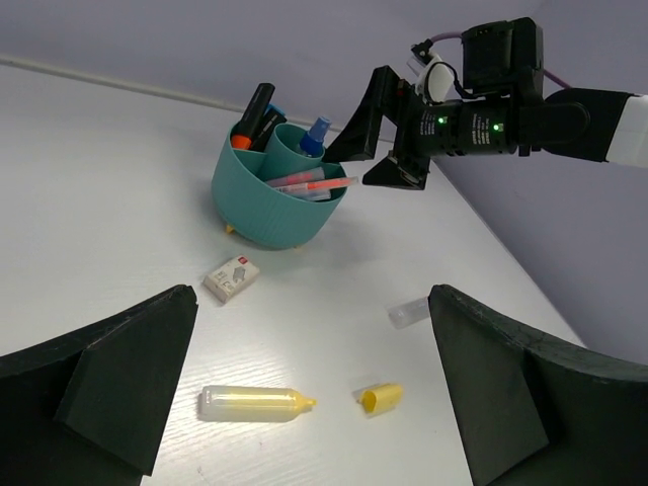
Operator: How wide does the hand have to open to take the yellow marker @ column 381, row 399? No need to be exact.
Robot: Approximately 25 mm.
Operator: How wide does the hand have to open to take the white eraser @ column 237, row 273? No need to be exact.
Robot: Approximately 30 mm.
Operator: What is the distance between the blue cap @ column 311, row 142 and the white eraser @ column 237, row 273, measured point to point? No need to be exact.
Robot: It comes to 161 mm.
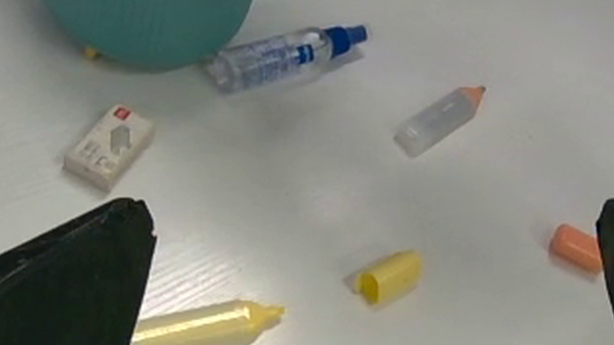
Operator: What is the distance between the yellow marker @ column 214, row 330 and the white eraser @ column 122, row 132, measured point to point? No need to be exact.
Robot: It comes to 139 mm.
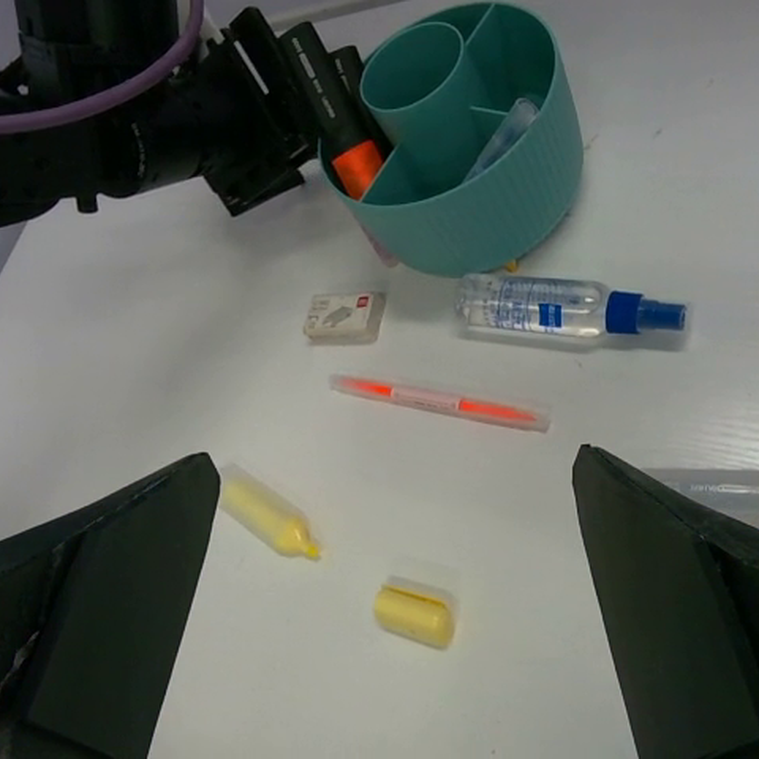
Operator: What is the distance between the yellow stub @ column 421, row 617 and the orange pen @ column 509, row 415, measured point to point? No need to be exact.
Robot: It comes to 119 mm.
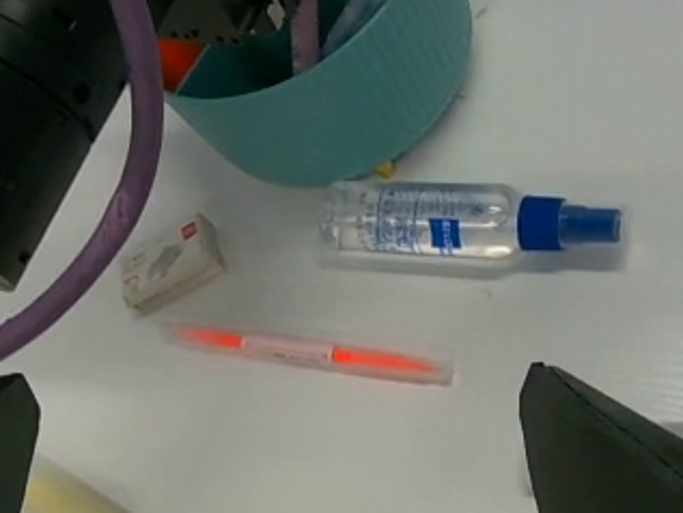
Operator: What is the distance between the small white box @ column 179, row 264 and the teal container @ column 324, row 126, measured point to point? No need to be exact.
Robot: It comes to 114 mm.
